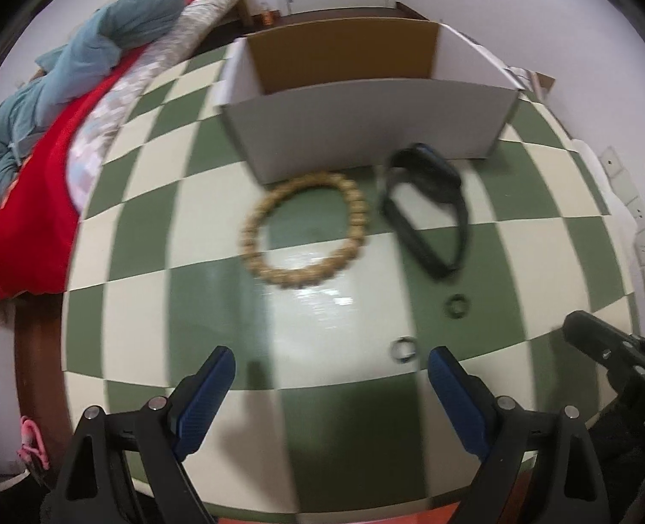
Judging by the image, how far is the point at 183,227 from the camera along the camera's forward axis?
17.1cm

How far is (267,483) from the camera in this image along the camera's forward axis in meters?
0.107

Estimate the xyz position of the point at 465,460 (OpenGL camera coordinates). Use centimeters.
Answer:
(8.0, -11.2, -9.9)

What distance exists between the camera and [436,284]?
0.452ft

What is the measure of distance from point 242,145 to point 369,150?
0.079m

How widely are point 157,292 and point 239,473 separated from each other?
0.426ft

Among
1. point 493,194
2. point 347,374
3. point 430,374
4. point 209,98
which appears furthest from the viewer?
point 209,98

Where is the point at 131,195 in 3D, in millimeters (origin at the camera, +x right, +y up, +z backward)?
(-182, 66, -195)

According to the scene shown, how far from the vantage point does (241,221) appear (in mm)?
166

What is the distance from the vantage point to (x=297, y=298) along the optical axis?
0.472 feet

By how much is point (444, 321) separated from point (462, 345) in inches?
0.69

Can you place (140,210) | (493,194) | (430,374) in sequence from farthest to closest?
(140,210), (493,194), (430,374)

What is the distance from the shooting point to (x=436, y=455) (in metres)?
0.104

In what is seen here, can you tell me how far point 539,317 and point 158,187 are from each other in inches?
12.12

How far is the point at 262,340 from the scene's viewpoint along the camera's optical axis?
0.452 ft

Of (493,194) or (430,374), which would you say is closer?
(430,374)

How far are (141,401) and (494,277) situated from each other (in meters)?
0.247

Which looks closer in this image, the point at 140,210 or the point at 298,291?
the point at 298,291

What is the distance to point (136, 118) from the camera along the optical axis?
0.829 ft

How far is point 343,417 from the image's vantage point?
0.119 meters

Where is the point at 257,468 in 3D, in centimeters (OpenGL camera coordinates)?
(-3.9, -11.6, -11.1)

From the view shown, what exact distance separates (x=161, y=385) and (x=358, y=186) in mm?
185

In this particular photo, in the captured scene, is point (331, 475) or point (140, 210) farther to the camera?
point (140, 210)
